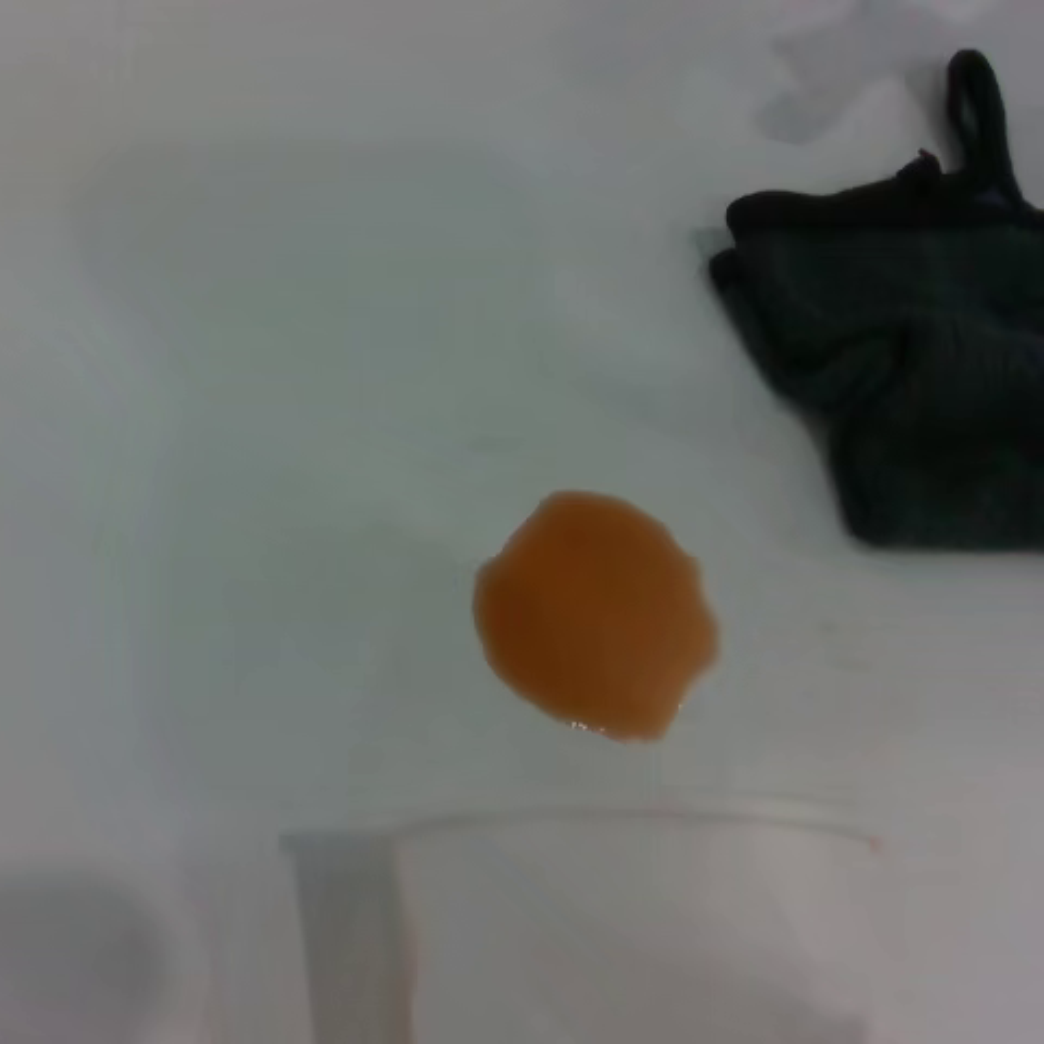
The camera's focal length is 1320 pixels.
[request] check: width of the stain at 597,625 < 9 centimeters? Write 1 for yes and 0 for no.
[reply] 1
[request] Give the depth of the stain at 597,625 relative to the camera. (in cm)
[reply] Its depth is about 26.1 centimeters.
